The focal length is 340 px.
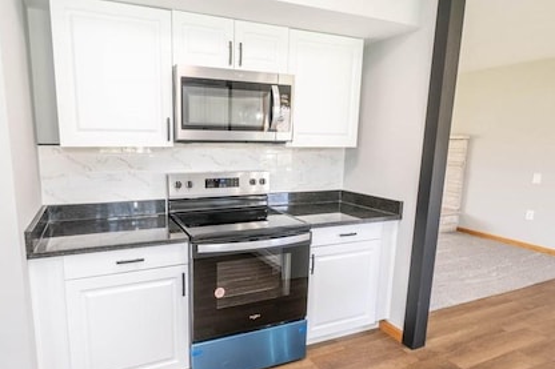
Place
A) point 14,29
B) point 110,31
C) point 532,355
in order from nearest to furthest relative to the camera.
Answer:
1. point 14,29
2. point 110,31
3. point 532,355

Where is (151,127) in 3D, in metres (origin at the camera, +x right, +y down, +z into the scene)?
(-0.73, -0.32, 1.84)

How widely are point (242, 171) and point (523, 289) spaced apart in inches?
122

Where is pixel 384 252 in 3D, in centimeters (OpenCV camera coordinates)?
(74, 49, 249)

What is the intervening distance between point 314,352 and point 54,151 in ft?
6.97

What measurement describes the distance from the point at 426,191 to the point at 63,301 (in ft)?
7.08

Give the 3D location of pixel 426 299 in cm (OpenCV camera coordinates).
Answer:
(97, 78, 237)

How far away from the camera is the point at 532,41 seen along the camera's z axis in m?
3.85

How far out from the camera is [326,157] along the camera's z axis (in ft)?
9.31

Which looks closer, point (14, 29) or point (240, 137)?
point (14, 29)

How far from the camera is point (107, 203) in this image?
2020 millimetres

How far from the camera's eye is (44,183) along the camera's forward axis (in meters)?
1.86

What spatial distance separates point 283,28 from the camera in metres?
2.15

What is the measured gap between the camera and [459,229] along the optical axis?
5660mm

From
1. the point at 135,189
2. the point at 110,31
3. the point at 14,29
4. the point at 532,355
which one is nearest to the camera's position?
the point at 14,29

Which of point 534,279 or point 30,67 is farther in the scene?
point 534,279

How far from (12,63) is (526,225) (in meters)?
5.77

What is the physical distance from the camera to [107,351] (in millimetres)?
1603

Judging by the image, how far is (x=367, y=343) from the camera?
2441 millimetres

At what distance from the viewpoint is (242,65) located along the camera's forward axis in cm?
203

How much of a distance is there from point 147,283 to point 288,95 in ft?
4.52

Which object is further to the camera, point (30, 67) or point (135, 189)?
point (135, 189)

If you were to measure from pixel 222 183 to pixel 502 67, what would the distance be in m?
4.73
